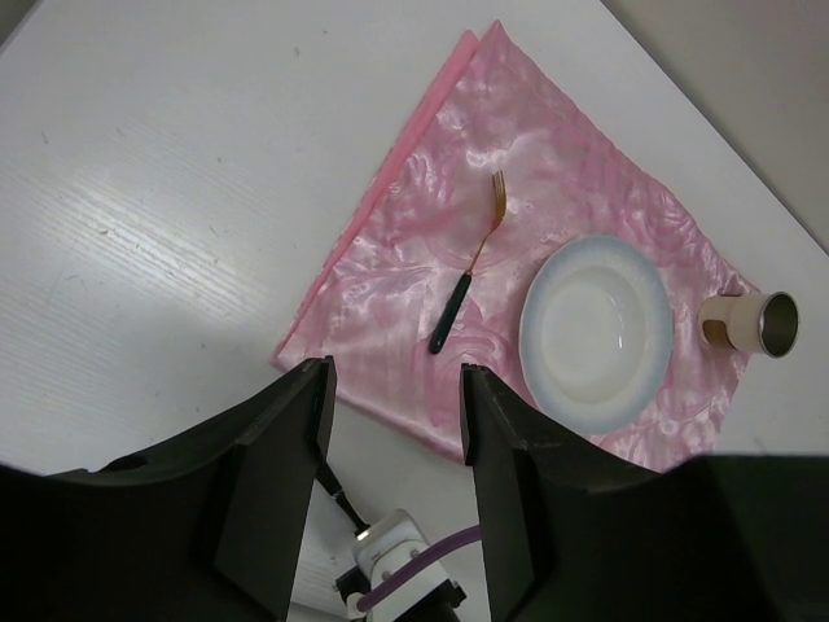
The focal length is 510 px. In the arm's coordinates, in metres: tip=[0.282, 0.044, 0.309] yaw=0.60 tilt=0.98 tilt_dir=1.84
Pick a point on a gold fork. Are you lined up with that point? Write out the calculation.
Gold fork: at (450, 311)
Going straight down, the gripper lands at: (251, 341)
Offset right in the image: about 0.182 m
Offset up in the image: about 0.027 m
Image right, in the arm's axes = (cos(yaw), sin(yaw)) = (cos(0.60), sin(0.60)) = (0.825, 0.565)
Image up, in the arm's axes = (-sin(yaw), cos(yaw)) = (-0.565, 0.825)
Move = offset right * image right + offset up * image up = 0.182 * (0.825, 0.565) + 0.027 * (-0.565, 0.825) = (0.135, 0.125) m
Target = tip + move = (0.282, 0.044) + (0.135, 0.125) = (0.417, 0.169) m
Length of the move = sqrt(0.135^2 + 0.125^2) = 0.184 m
Lined up (within 0.02 m)? 0.184 >= 0.02, so no
